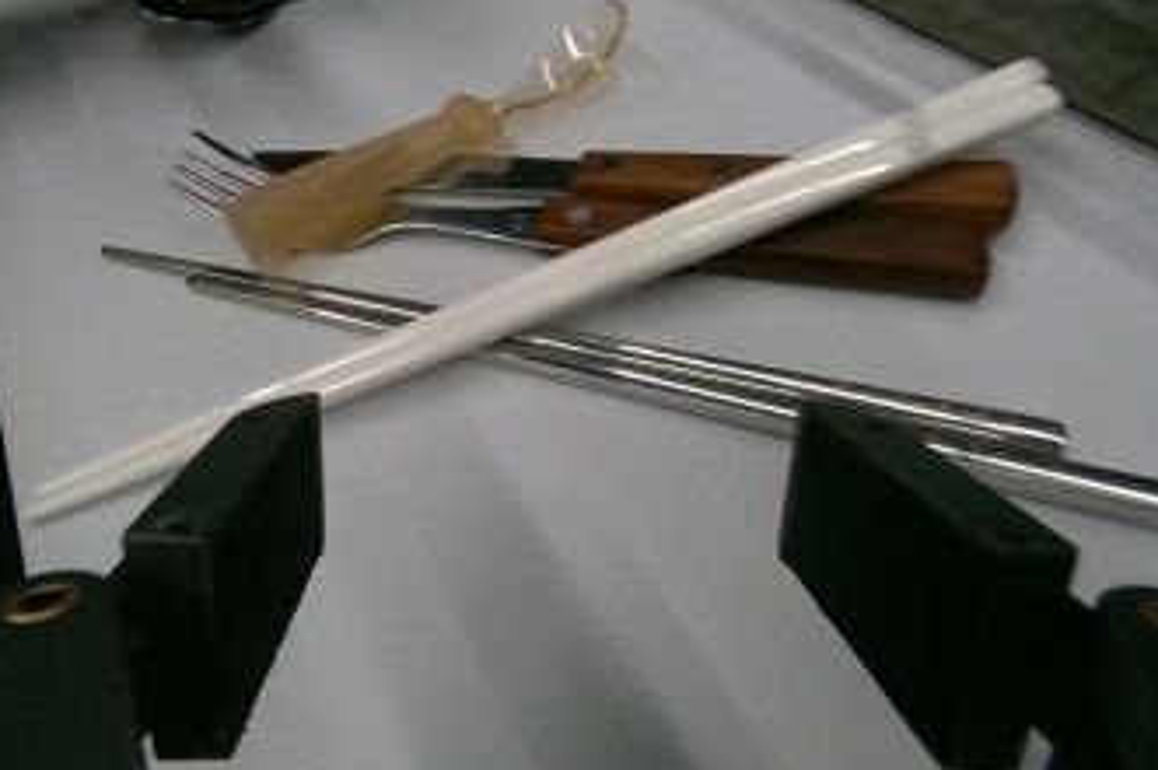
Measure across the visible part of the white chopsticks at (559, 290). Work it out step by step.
Real span ≈ 24.9 cm
Endpoints: (19, 521), (1049, 81)
Span in pixels = sqrt((1049 - 19)^2 + (521 - 81)^2) = 1120 px
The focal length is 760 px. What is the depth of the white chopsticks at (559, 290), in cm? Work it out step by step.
Distance from the camera = focal length * real span / span in pixels = 760 * 24.9 / 1120 = 16.9 cm
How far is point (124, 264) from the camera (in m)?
0.223
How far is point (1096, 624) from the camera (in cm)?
6.1
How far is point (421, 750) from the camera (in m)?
0.131
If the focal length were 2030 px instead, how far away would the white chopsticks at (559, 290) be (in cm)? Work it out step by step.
Distance from the camera = focal length * real span / span in pixels = 2030 * 24.9 / 1120 = 45.1 cm
